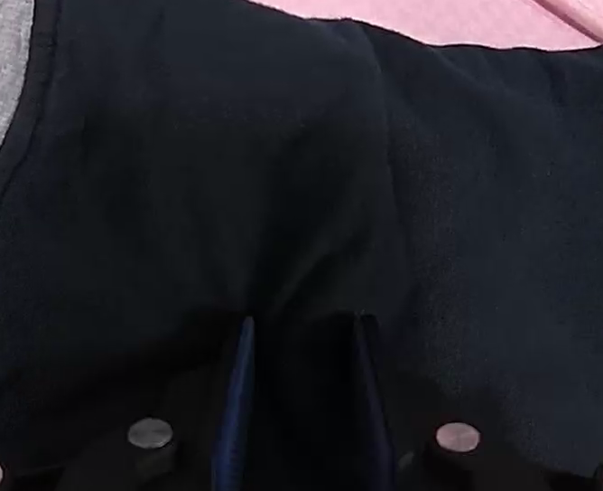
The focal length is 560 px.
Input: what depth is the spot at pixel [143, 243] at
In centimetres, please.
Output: 11.2 cm
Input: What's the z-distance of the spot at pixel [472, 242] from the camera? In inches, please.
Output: 5.5 in
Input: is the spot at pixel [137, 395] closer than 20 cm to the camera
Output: Yep
